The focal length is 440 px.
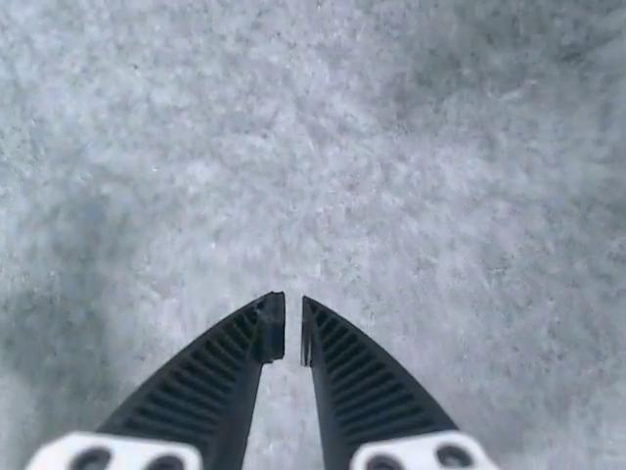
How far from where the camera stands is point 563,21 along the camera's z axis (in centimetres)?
19.1

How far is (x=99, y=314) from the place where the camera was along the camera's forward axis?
24.2 centimetres

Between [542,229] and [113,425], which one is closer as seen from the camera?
[113,425]

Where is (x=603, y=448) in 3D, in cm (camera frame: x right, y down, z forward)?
(15.8, 12.0, 24.7)

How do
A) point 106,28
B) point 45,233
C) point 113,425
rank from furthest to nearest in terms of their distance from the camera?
1. point 45,233
2. point 106,28
3. point 113,425

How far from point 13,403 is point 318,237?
0.686 feet

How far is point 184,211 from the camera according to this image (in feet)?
0.73

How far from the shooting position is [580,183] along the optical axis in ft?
0.69

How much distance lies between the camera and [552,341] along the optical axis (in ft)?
0.76

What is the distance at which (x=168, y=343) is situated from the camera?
24.4 centimetres

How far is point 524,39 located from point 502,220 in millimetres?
82

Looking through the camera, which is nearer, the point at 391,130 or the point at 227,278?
the point at 391,130

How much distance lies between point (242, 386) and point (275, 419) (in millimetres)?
174

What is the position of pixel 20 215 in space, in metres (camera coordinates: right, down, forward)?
(-0.156, -0.010, 0.229)

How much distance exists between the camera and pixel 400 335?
236mm

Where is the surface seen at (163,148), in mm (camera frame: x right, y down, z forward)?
(-77, -42, 215)

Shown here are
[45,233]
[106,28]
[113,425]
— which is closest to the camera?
[113,425]

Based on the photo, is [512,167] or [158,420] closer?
[158,420]

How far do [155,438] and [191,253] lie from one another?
159 millimetres

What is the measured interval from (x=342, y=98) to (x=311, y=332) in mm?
125

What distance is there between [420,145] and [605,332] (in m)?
0.14

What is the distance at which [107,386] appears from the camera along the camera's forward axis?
25.4 cm

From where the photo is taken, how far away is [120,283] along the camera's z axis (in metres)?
0.24
